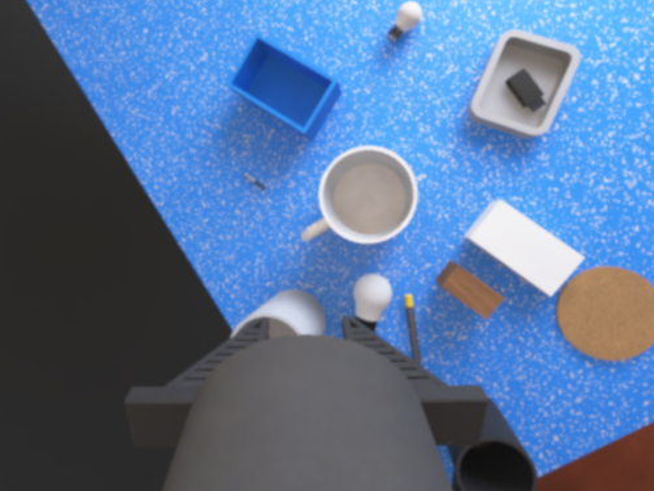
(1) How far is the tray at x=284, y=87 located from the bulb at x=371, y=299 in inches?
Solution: It's about 10.4 inches.
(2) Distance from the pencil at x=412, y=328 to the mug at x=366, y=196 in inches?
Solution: They're about 6.1 inches apart.
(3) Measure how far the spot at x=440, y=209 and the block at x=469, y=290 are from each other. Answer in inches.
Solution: roughly 3.7 inches
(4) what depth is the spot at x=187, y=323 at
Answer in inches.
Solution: The depth is 53.3 inches.
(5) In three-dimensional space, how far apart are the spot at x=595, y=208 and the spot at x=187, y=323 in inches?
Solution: Looks like 50.5 inches.
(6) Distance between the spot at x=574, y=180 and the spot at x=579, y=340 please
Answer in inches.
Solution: Just about 6.5 inches.
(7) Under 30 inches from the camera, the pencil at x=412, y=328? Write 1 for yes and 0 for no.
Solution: 1
